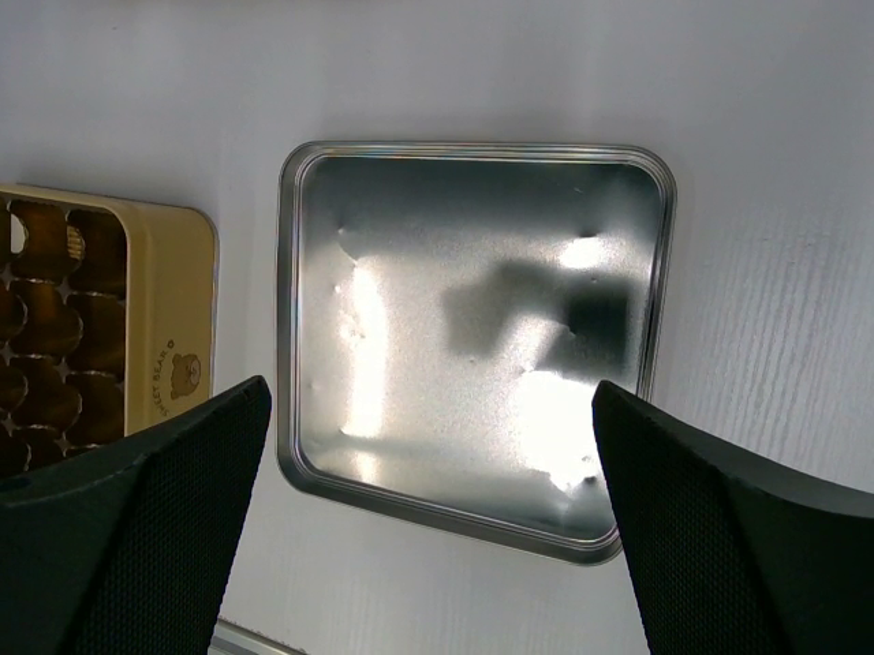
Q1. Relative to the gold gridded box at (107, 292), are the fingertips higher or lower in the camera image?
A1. Lower

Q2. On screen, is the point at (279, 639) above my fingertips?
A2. No

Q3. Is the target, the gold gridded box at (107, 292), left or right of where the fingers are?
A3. Left

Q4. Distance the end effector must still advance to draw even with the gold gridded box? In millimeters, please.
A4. 106 mm

